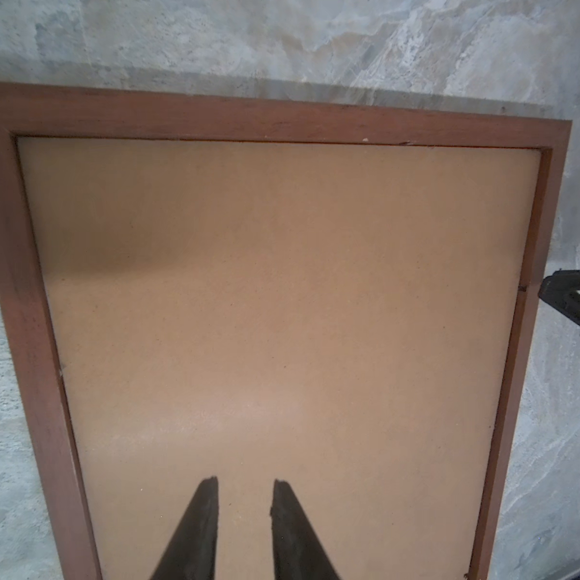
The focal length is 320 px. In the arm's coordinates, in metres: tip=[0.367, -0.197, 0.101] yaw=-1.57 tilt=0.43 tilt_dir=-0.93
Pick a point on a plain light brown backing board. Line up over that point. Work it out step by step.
Plain light brown backing board: at (281, 288)
Going straight down, the gripper lands at: (189, 374)
Offset right in the image ≈ 0.050 m
Offset up in the image ≈ 0.040 m
Image right, in the arm's axes = (cos(yaw), sin(yaw)) = (cos(-1.57), sin(-1.57)) = (0.001, -1.000)
Image up, in the arm's axes = (-sin(yaw), cos(yaw)) = (1.000, 0.001)
Move = offset right · image right + offset up · image up = 0.050 · (0.001, -1.000) + 0.040 · (1.000, 0.001) = (0.040, -0.050) m
Target = tip + move = (0.367, -0.197) + (0.040, -0.050) = (0.407, -0.247) m
Distance to move = √(0.040² + (-0.050)²) = 0.064 m
Lined up already (within 0.02 m)? 0.064 ≥ 0.02, so no
